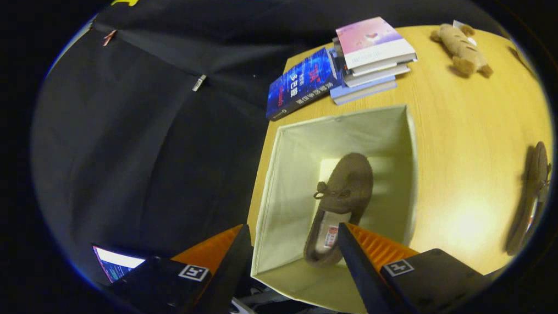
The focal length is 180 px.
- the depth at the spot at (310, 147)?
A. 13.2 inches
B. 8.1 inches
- A. 13.2 inches
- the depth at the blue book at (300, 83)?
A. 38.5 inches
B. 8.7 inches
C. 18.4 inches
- C. 18.4 inches
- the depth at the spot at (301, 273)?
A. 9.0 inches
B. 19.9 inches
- A. 9.0 inches
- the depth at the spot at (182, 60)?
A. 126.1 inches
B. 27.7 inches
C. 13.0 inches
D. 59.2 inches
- B. 27.7 inches
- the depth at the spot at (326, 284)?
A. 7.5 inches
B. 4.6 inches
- A. 7.5 inches
